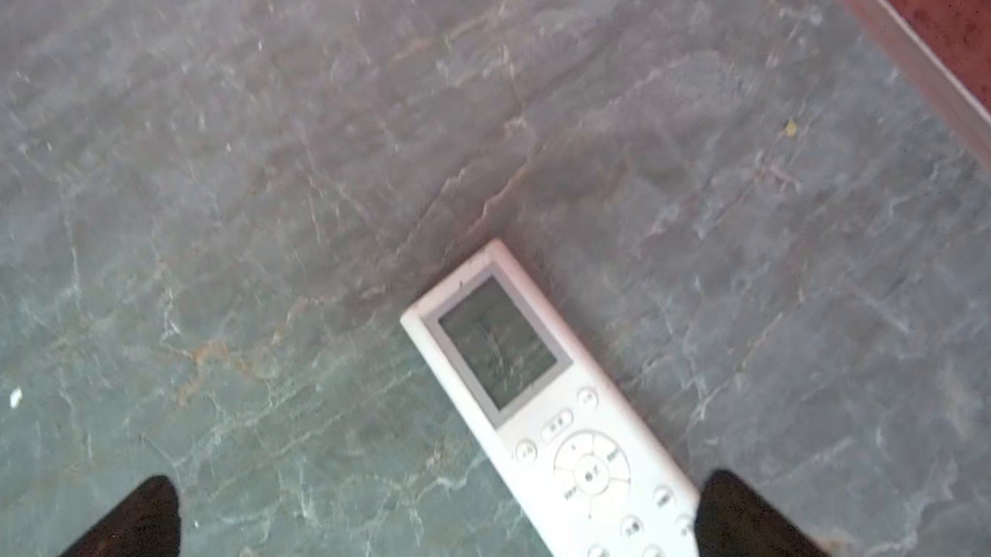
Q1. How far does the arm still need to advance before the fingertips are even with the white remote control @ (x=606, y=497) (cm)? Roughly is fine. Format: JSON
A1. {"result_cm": 7}

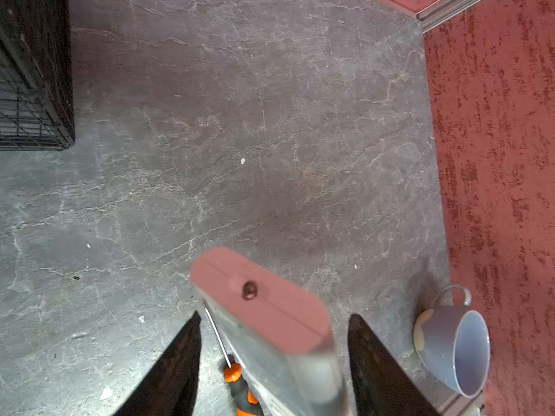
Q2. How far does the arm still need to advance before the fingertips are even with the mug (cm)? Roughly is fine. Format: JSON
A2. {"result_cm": 19}

